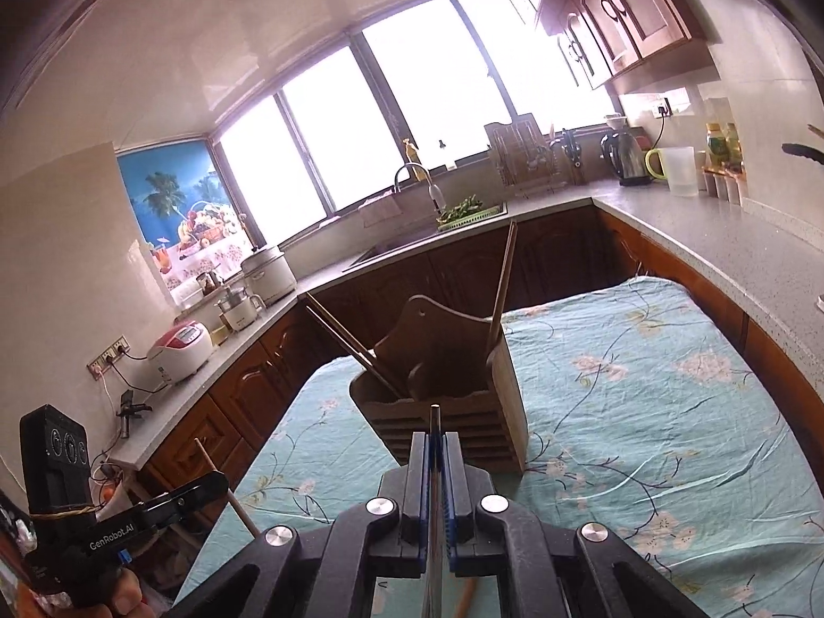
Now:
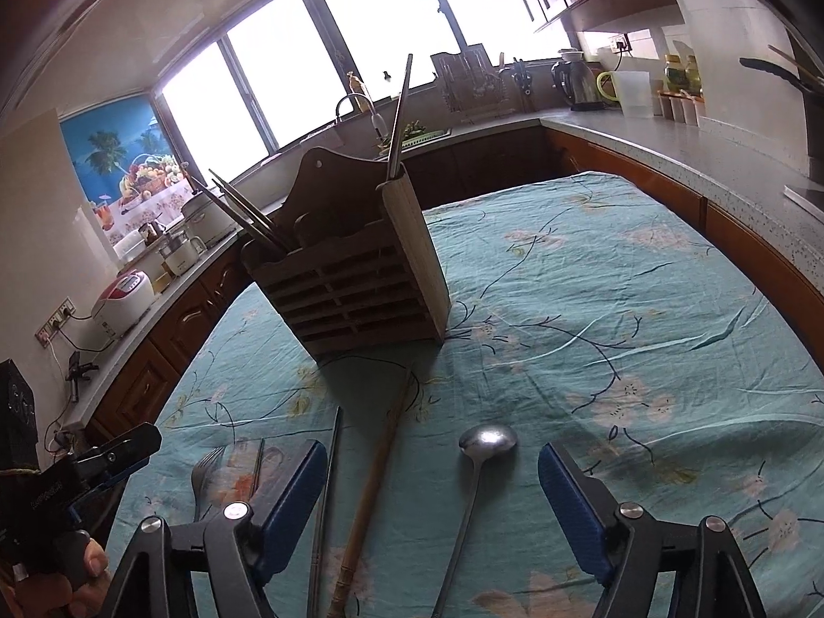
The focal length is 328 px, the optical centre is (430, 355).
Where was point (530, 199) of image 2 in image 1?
[593, 314]
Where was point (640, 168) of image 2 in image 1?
[690, 270]
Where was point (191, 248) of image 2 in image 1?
[250, 305]
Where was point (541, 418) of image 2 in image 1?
hidden
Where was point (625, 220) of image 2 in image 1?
[677, 346]
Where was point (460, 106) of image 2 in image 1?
[514, 179]
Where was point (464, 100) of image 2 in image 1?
[518, 174]
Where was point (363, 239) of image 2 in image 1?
[470, 404]
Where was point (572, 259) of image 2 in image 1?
[631, 394]
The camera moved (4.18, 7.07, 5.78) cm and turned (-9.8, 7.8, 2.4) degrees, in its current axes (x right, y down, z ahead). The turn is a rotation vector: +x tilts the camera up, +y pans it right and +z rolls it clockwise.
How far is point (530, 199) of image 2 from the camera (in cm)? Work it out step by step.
Same point in image 1: (593, 314)
Lens distortion: too large to triangulate
Depth ≈ 42.1 cm
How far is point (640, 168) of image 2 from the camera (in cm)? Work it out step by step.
Same point in image 1: (690, 270)
Lens distortion: too large to triangulate
Depth ≈ 39.7 cm
